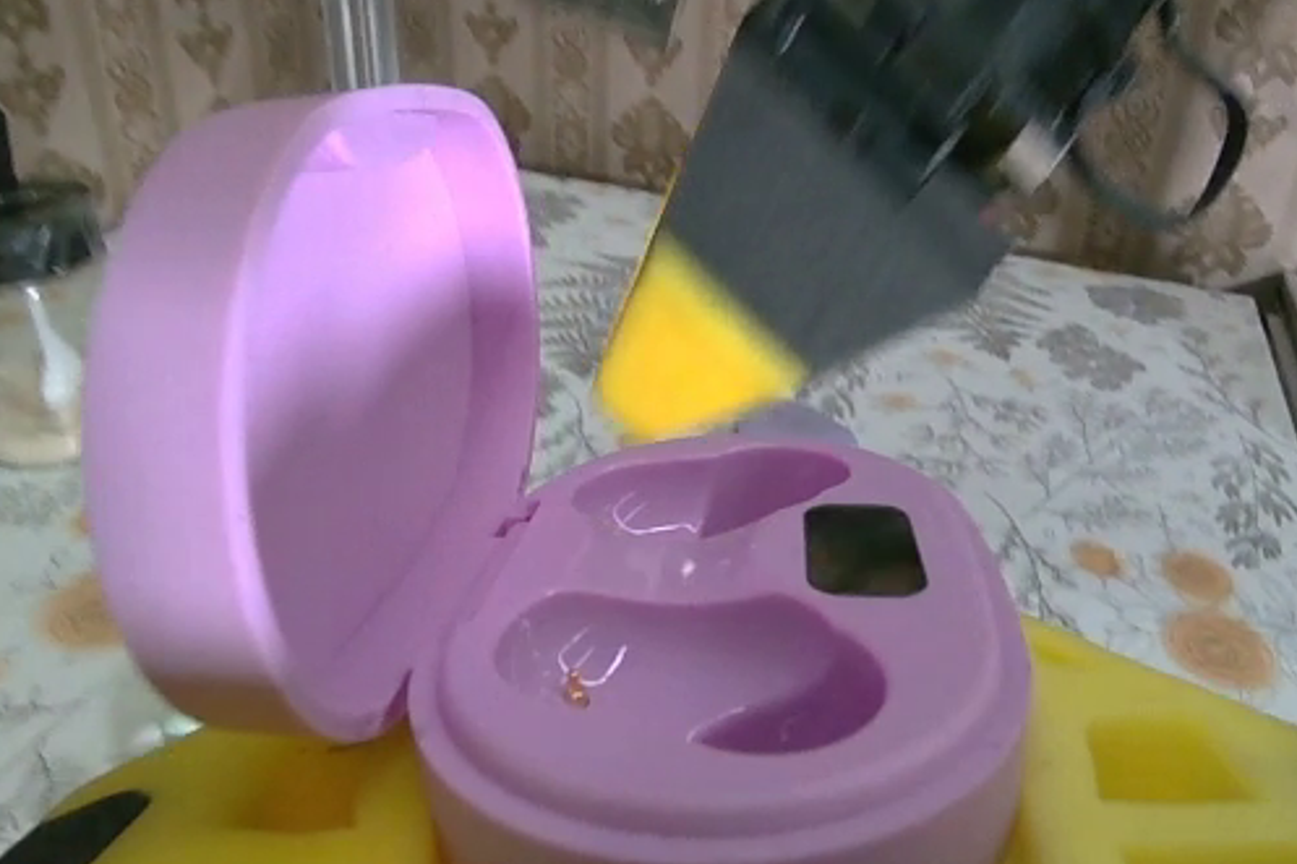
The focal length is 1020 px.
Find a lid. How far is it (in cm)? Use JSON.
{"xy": [317, 356], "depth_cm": 7.5}
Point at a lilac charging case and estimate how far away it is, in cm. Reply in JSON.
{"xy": [570, 638], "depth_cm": 7.0}
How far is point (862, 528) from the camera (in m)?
0.078
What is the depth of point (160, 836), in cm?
5.8
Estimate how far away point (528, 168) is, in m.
0.867
